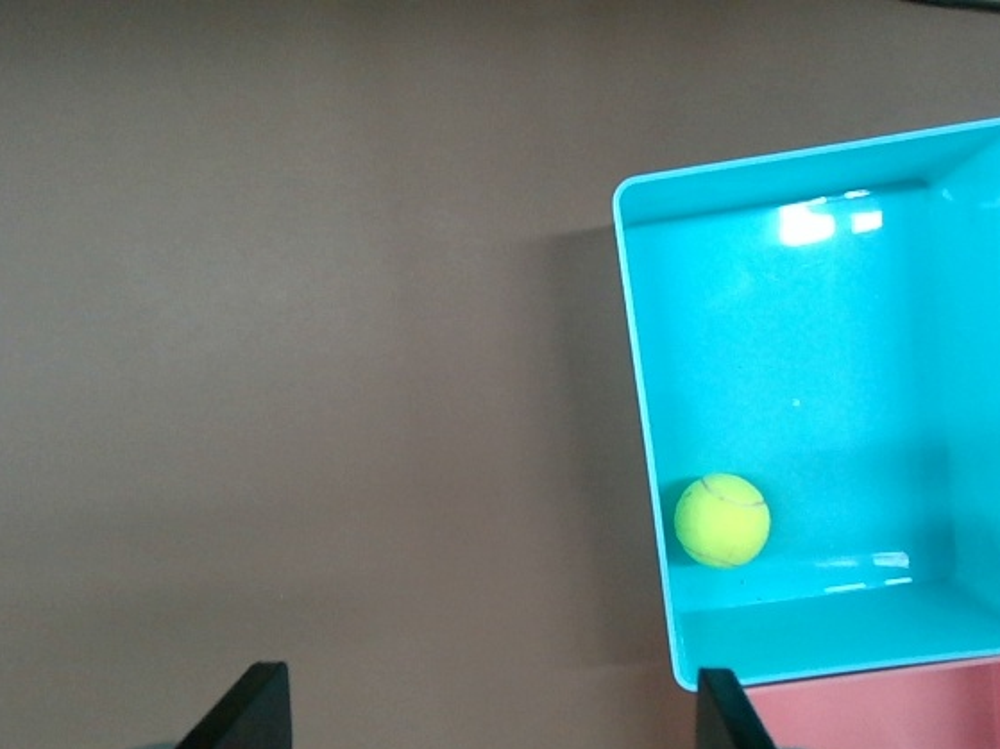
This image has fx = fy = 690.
1. Wider than 40 mm? I mean the ball.
[A] Yes [B] No
[A] Yes
2. Between the ball @ (x=720, y=519) and the blue bin @ (x=827, y=159), how far is it?
[A] 230 mm [B] 461 mm
[A] 230 mm
